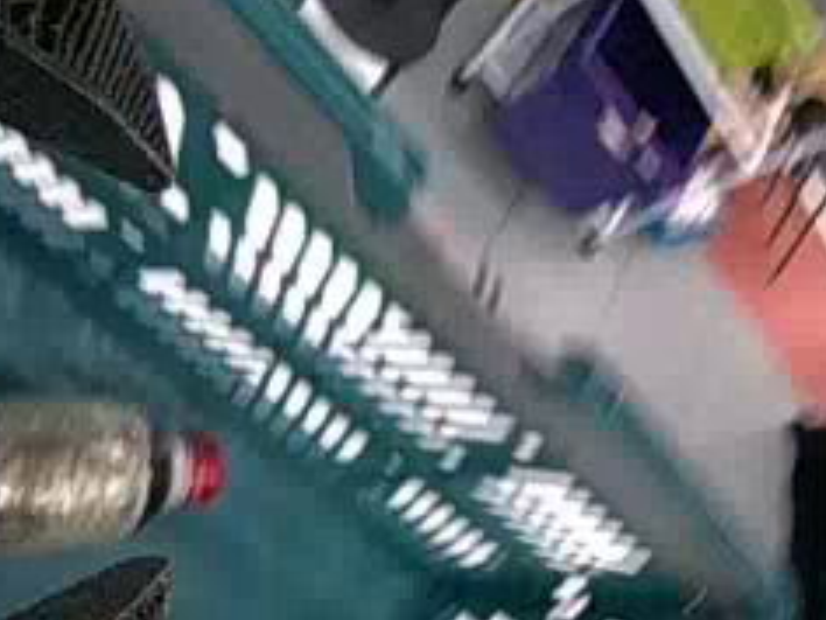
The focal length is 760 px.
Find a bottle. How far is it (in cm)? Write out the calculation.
Position in the image: (22, 474)
Edge pixels: (59, 401), (59, 548)
Size in the image = 548 - 401 = 147 px
Actual size ~ 6.6 cm
Distance = focal length * actual size / size in the image = 760 * 6.6 / 147 = 34.1 cm
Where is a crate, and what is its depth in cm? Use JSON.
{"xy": [467, 530], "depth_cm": 43.3}
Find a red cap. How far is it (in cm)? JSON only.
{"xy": [208, 453], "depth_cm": 42.0}
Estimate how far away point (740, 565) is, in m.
0.329
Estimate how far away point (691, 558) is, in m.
0.342
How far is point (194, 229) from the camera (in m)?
0.310
